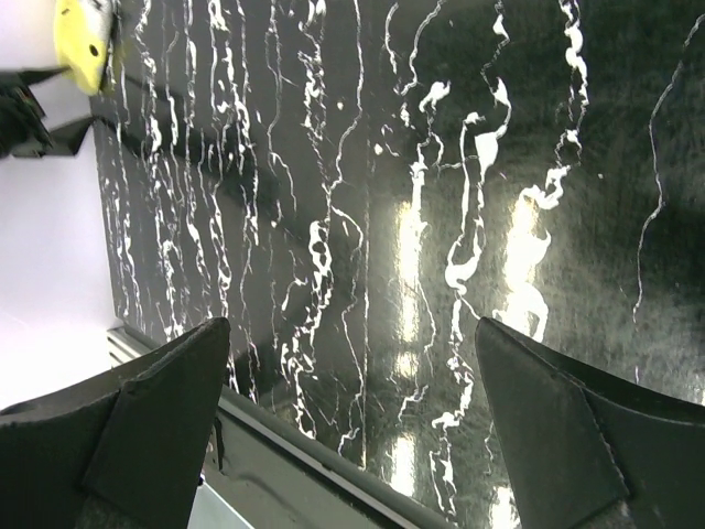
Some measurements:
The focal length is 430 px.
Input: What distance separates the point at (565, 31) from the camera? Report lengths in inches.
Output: 8.1 in.
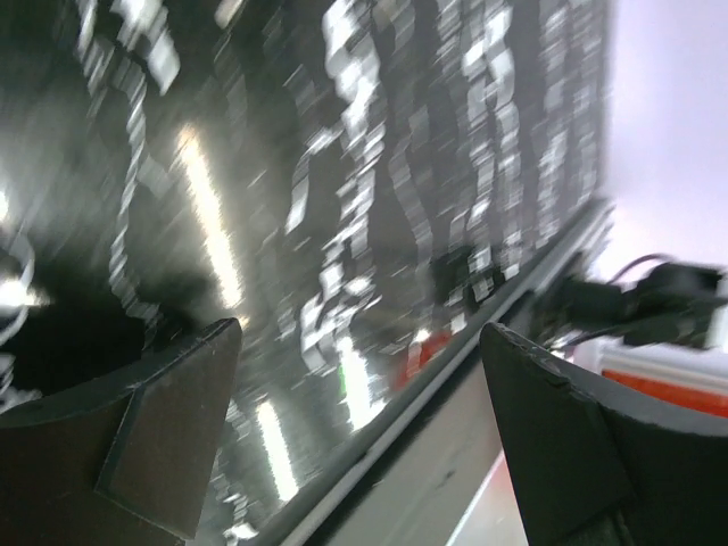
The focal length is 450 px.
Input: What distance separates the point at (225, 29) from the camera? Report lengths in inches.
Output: 5.5 in.
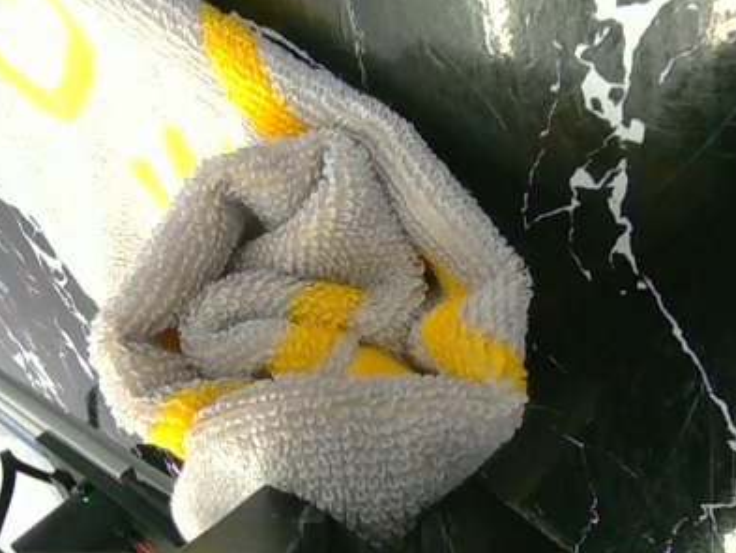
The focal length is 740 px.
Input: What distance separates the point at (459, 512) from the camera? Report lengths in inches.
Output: 3.6 in.
